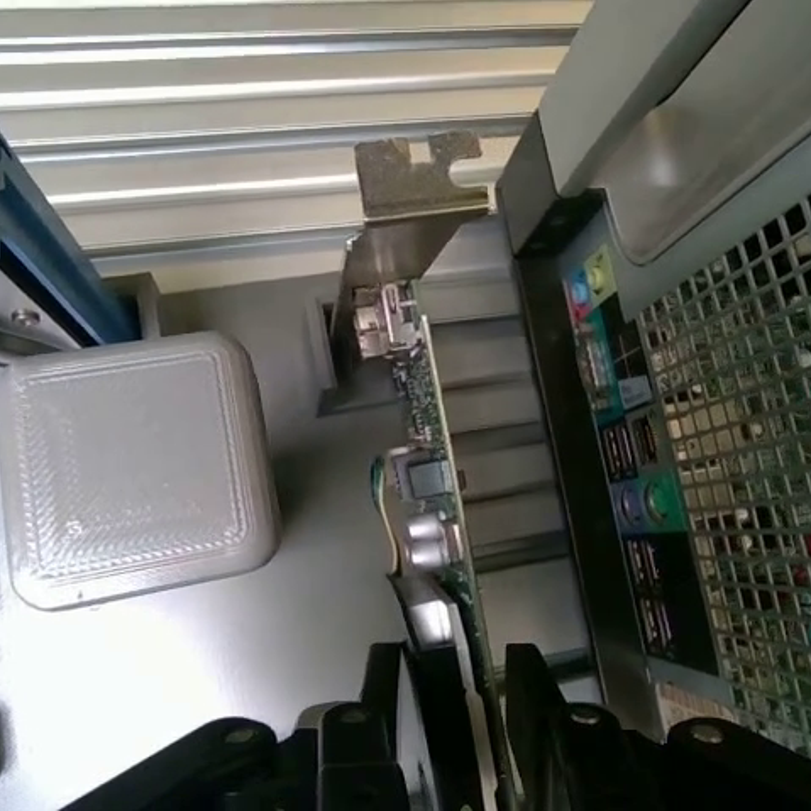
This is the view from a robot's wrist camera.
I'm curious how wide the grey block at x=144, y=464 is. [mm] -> About 28mm
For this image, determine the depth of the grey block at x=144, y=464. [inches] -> About 2.9in
